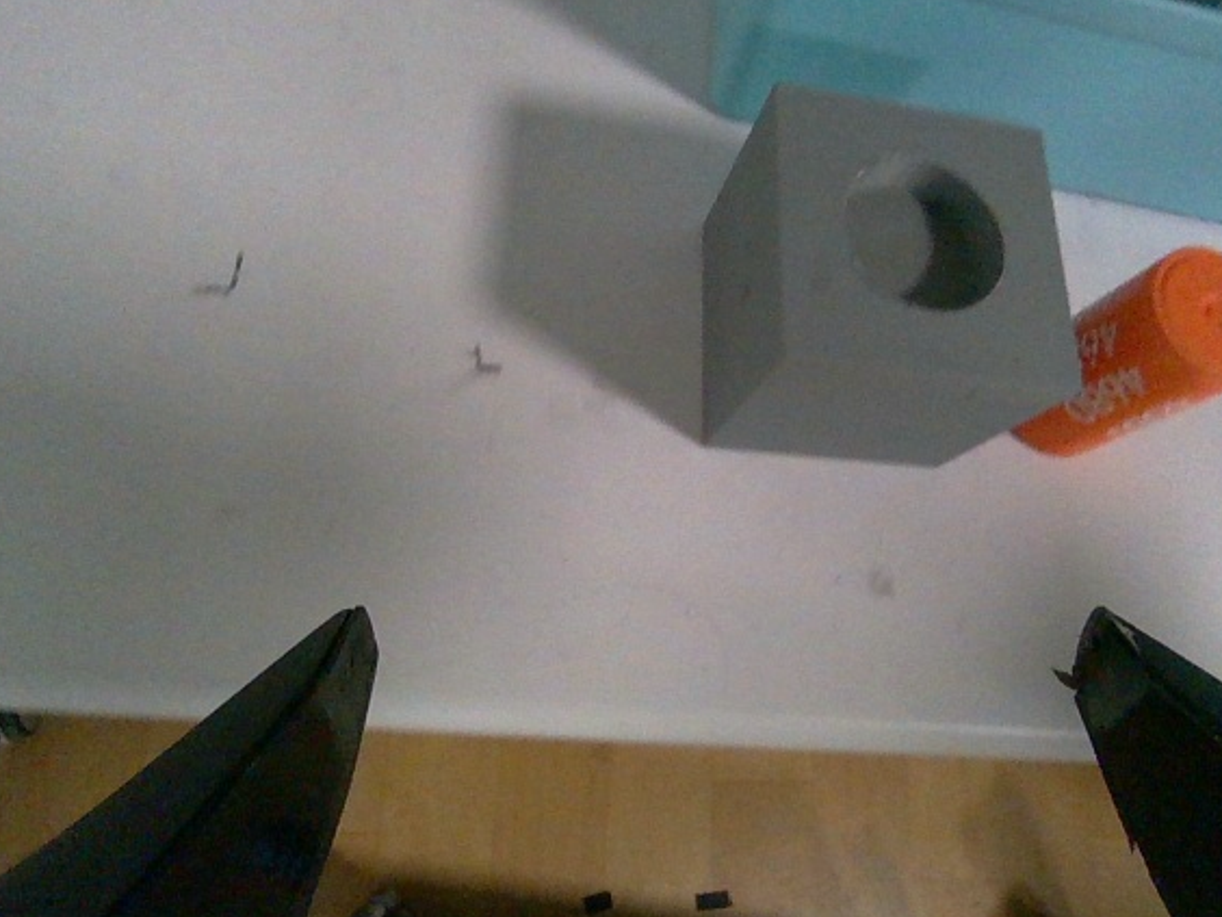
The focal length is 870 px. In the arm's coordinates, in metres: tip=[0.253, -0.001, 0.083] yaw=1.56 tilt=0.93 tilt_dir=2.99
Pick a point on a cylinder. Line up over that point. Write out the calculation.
Cylinder: pixel (1151, 350)
Where the gripper would land: (533, 724)
Offset right in the picture ≈ 0.174 m
Offset up in the picture ≈ 0.109 m
Picture right, in the arm's axes = (cos(yaw), sin(yaw)) = (cos(1.56), sin(1.56)) = (0.011, 1.000)
Picture up, in the arm's axes = (-sin(yaw), cos(yaw)) = (-1.000, 0.011)
Move = offset right × picture right + offset up × picture up = 0.174 × (0.011, 1.000) + 0.109 × (-1.000, 0.011) = (-0.107, 0.175) m
New position = tip + move = (0.253, -0.001) + (-0.107, 0.175) = (0.146, 0.174) m
Length of the move = √((-0.107)² + 0.175²) = 0.205 m
Lined up already (within 0.02 m)? 0.205 ≥ 0.02, so no
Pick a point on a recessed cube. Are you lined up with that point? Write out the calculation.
Recessed cube: pixel (880, 285)
Where the gripper would land: (533, 724)
Offset right in the picture ≈ 0.087 m
Offset up in the picture ≈ 0.121 m
Picture right, in the arm's axes = (cos(yaw), sin(yaw)) = (cos(1.56), sin(1.56)) = (0.011, 1.000)
Picture up, in the arm's axes = (-sin(yaw), cos(yaw)) = (-1.000, 0.011)
Move = offset right × picture right + offset up × picture up = 0.087 × (0.011, 1.000) + 0.121 × (-1.000, 0.011) = (-0.120, 0.088) m
New position = tip + move = (0.253, -0.001) + (-0.120, 0.088) = (0.133, 0.087) m
Length of the move = √((-0.120)² + 0.088²) = 0.149 m
Lined up (within 0.02 m)? 0.149 ≥ 0.02, so no
